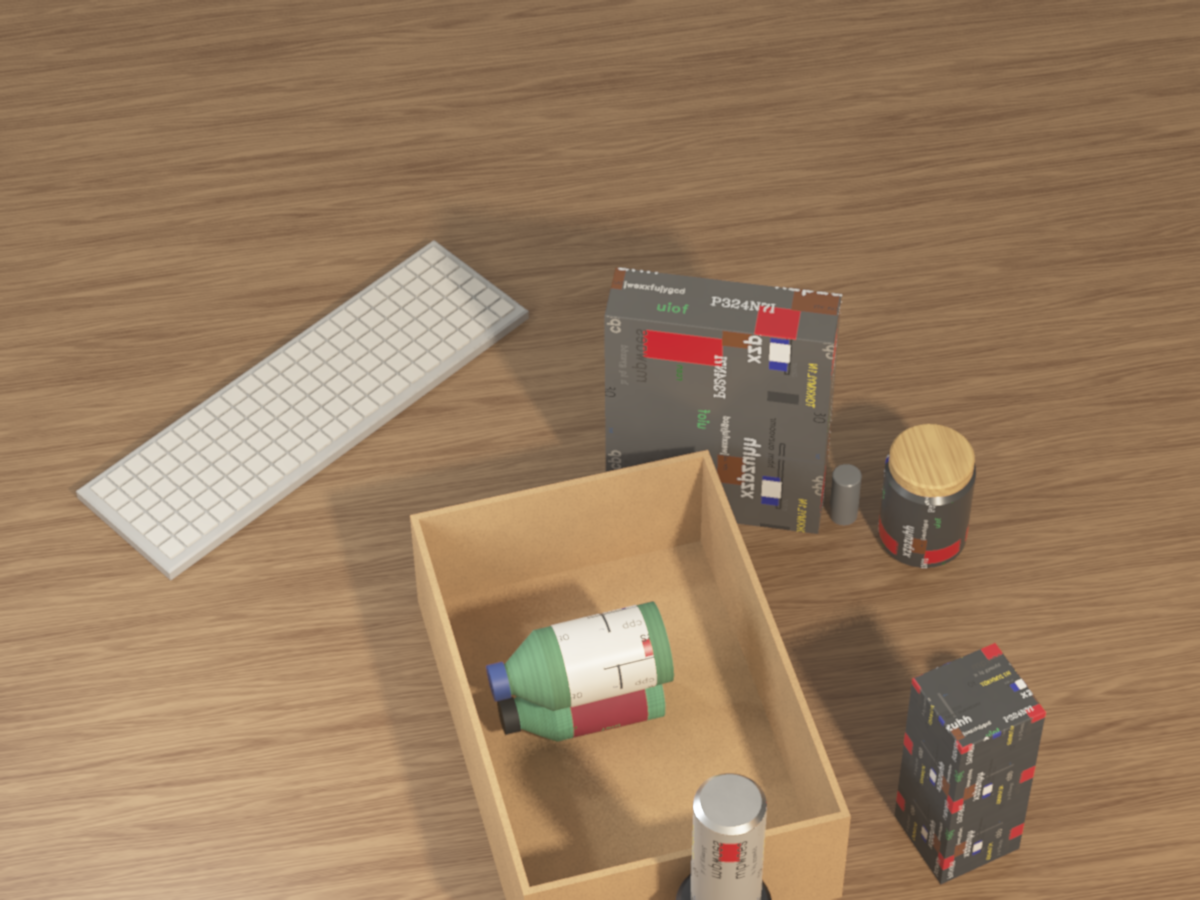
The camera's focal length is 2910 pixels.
Input: Checking: how far is point (567, 285) from the keyboard at pixel (300, 409)? Answer in m.
Output: Somewhere around 0.29 metres.
Input: Seen from the camera, which is farther off, the box at pixel (725, 387) or point (230, 134)?
Output: My answer is point (230, 134).
Input: Can you tell how far the keyboard at pixel (300, 409) is from the camera? Answer in m.
Output: It's roughly 2.64 metres from the lens.
